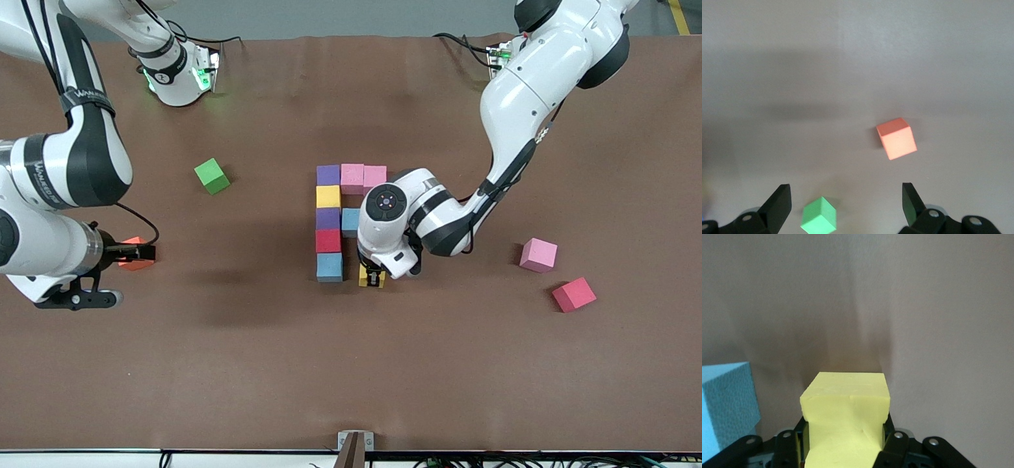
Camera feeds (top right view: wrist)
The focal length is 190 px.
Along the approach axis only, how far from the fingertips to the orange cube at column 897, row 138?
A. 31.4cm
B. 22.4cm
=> B. 22.4cm
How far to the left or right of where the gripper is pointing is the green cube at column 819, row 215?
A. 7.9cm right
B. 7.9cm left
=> B. 7.9cm left
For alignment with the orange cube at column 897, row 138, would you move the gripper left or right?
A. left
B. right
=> B. right
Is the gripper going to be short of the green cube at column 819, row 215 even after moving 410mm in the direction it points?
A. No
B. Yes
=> A. No
